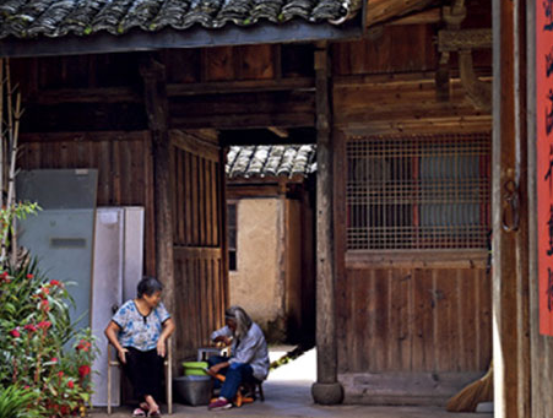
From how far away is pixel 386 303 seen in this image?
963 cm

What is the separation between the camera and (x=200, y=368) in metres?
9.73

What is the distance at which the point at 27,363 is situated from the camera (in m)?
6.80

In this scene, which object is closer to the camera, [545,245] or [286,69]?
[545,245]

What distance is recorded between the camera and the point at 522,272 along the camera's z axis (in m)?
3.00

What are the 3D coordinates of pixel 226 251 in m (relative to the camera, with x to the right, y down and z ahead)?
(-0.65, 0.56, 11.84)

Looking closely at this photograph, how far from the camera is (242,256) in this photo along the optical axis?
1815cm

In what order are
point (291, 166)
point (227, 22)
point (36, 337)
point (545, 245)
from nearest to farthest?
1. point (545, 245)
2. point (36, 337)
3. point (227, 22)
4. point (291, 166)

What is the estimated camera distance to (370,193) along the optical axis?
9.73 m

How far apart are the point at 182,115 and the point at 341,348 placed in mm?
3019

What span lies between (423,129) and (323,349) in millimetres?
2513

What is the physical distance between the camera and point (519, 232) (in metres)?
3.02

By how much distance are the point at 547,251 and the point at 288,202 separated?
1571 cm

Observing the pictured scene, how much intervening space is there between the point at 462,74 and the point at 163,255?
3.58 m

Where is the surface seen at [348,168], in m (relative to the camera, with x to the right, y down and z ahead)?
(0.77, -0.43, 9.74)

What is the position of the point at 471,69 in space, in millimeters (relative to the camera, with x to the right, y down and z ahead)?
(1779, -1276, 8433)

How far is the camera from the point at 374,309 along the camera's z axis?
9649 mm

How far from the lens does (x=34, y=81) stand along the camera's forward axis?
10006 millimetres

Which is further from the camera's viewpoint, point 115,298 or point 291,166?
point 291,166

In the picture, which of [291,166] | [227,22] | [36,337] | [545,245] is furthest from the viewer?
[291,166]

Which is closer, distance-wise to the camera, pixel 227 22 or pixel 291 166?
pixel 227 22

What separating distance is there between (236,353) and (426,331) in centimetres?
203

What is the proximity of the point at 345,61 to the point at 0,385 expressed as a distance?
5.04 metres
